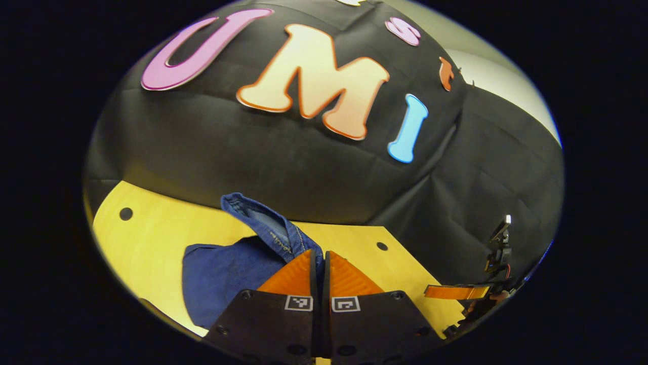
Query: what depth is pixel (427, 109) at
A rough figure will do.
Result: Roughly 45 cm from the viewpoint.
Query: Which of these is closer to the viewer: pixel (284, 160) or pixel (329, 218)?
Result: It looks like pixel (284, 160) is nearer.
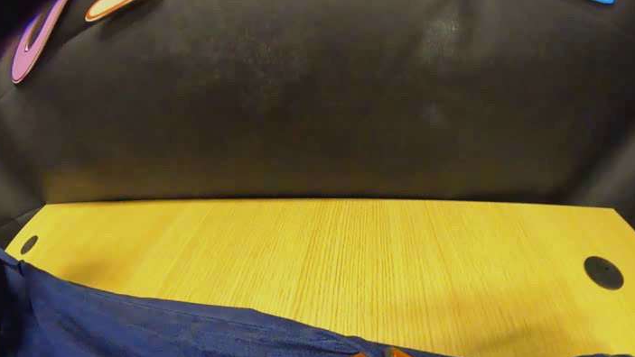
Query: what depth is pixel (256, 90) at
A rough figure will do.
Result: Roughly 32 cm from the viewpoint.
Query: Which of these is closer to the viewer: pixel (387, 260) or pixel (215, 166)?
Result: It looks like pixel (387, 260) is nearer.
